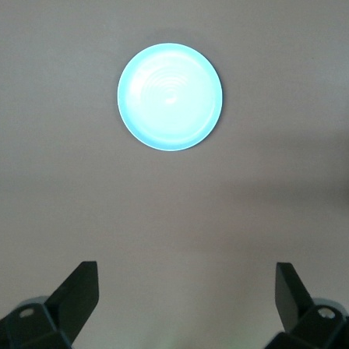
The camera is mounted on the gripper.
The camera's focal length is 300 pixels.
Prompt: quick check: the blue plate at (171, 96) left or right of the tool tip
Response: From what I can see, left.

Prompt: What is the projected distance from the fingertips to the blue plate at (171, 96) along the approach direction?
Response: Estimated 0.396 m.

